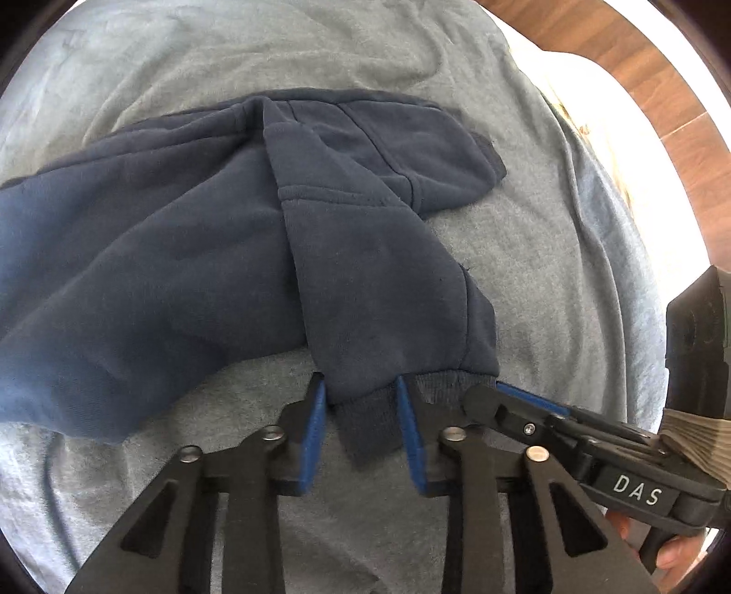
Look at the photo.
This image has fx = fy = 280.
Range to the spot at pixel (542, 230)? Use a full sentence.
The spot at pixel (542, 230) appears at a camera distance of 189 mm.
Check if the spot at pixel (483, 283) is closer to camera than the spot at pixel (222, 305). Reply YES or NO.
NO.
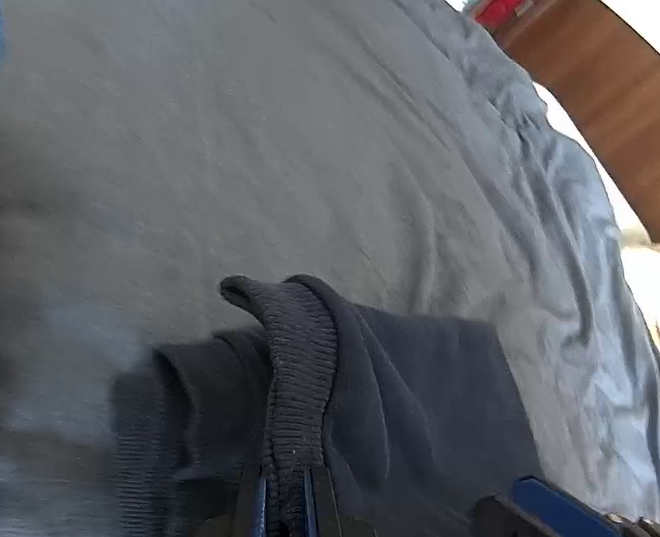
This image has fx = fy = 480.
Range to the spot at pixel (567, 70)? Use a full sentence.
The spot at pixel (567, 70) appears at a camera distance of 1203 mm.
Check if the spot at pixel (312, 138) is closer to camera than the spot at pixel (658, 343). Reply YES or NO.
YES.
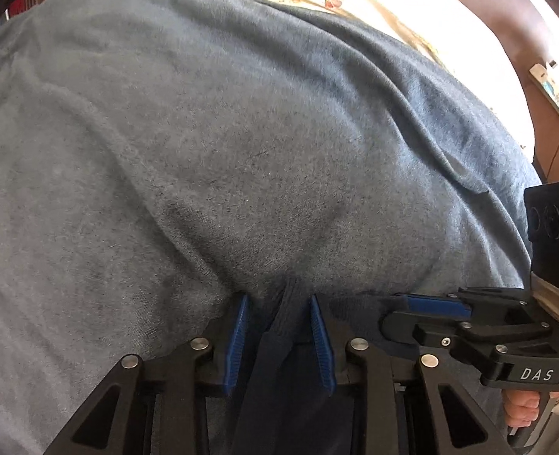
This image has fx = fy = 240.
Range to the spot at pixel (355, 255)? Use a full sentence.
The spot at pixel (355, 255) appears at a camera distance of 117 mm.
Check if the spot at pixel (471, 227) is closer to camera than the spot at pixel (317, 349). Reply YES or NO.
NO.
